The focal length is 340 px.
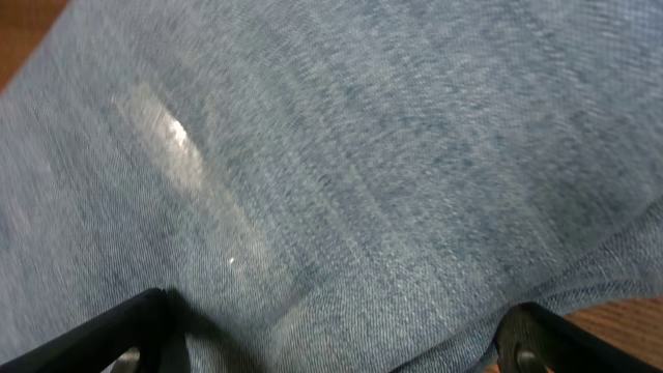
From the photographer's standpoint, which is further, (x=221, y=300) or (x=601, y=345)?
(x=221, y=300)

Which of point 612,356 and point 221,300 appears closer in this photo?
point 612,356

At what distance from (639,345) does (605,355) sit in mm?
45

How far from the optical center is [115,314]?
76mm

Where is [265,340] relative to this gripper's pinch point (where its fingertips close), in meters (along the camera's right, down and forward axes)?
(-0.018, 0.010, 0.000)

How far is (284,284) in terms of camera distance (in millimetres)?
93

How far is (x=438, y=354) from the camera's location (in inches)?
3.43

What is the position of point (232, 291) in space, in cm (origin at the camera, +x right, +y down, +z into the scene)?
(-2.8, 3.0, 9.5)

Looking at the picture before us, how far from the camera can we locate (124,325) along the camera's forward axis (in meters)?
0.08

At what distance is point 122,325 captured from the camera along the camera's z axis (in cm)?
7.5

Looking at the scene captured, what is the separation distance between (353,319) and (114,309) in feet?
0.19

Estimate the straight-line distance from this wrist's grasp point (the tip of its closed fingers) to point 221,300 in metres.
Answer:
0.03

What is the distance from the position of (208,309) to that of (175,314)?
0.038ft

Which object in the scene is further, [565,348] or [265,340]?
[265,340]

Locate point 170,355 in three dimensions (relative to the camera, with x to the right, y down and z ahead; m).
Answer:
(-0.048, 0.050, 0.100)

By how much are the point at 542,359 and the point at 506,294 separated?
0.02m

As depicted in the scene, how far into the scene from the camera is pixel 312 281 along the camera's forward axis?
9.2cm

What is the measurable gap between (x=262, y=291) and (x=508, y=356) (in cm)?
6.7

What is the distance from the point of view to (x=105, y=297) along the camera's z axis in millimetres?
111

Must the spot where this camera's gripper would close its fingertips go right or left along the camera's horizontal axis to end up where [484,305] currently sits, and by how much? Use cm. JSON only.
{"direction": "right", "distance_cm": 4.0}

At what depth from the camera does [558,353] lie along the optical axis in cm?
6.8

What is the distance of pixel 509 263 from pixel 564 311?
0.075ft

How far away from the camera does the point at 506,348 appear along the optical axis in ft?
0.28

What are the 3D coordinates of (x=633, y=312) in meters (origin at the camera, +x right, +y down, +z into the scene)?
(0.080, 0.033, 0.089)
